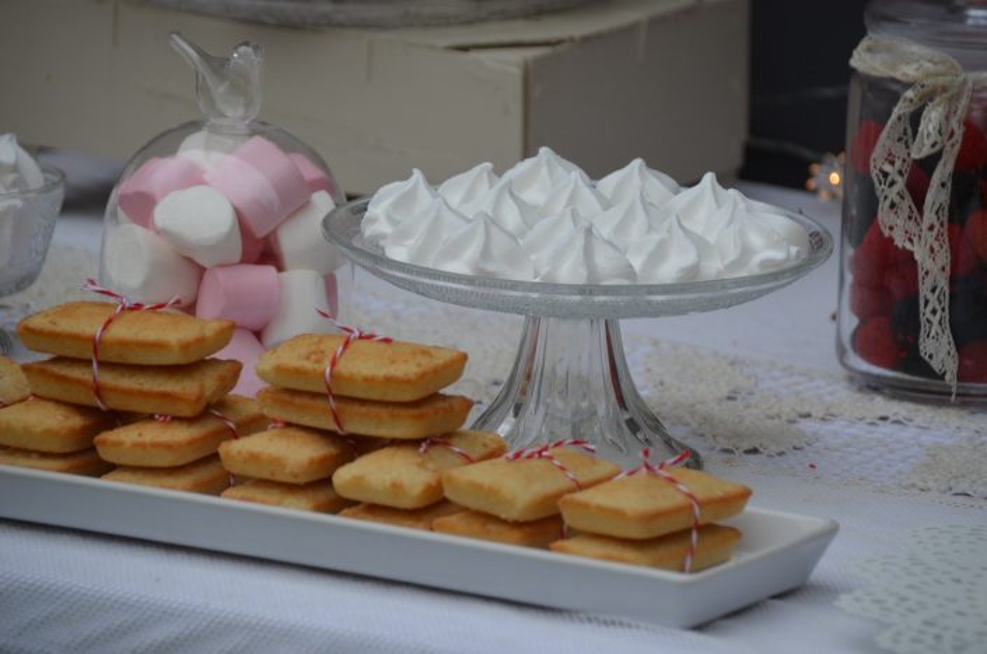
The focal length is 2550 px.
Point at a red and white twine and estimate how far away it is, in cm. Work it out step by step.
Location: (108, 321)
Opposite edges: (93, 397), (126, 297)
Span in the image = sqrt((126 - 93)**2 + (397 - 297)**2) = 105 px
Physical span ~ 4.7 cm
Depth = focal length * physical span / span in the image = 2550 * 4.7 / 105 = 114.1 cm
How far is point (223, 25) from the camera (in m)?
1.670
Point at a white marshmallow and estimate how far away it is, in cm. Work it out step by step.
Location: (147, 266)
Opposite edges: (104, 244), (196, 293)
Span in the image = sqrt((196 - 104)**2 + (293 - 244)**2) = 104 px
Physical span ~ 5.2 cm
Depth = focal length * physical span / span in the image = 2550 * 5.2 / 104 = 127.5 cm
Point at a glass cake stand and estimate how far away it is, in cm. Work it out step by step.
Location: (574, 339)
Opposite edges: (322, 230), (814, 268)
Span in the image = sqrt((814 - 322)**2 + (268 - 230)**2) = 493 px
Physical span ~ 23.5 cm
Depth = focal length * physical span / span in the image = 2550 * 23.5 / 493 = 121.6 cm
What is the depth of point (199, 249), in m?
1.244
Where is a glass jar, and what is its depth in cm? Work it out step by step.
Location: (226, 216)
Opposite edges: (186, 39), (256, 387)
Span in the image = sqrt((256 - 186)**2 + (387 - 39)**2) = 355 px
Physical span ~ 17.6 cm
Depth = focal length * physical span / span in the image = 2550 * 17.6 / 355 = 126.4 cm
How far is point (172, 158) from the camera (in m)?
1.286
